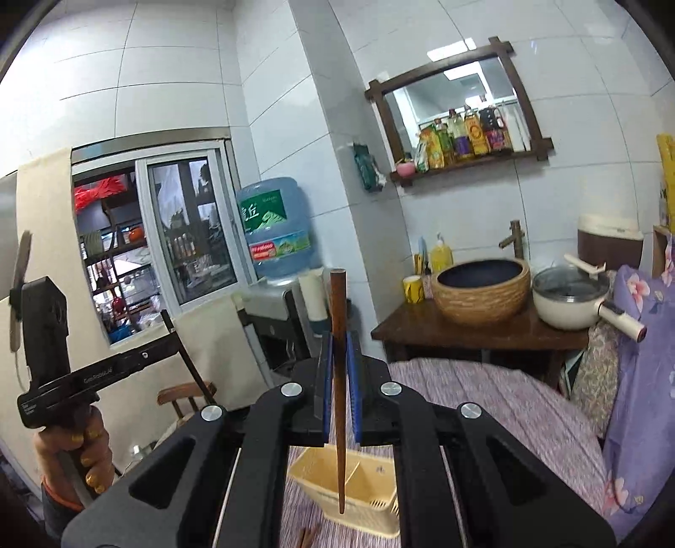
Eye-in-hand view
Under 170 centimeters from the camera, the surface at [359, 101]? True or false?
True.
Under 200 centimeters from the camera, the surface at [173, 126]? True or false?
True.
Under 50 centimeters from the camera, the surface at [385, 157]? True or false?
False.
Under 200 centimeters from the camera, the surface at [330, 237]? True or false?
True.
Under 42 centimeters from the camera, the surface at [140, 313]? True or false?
False.
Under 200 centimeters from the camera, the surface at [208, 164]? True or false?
True.
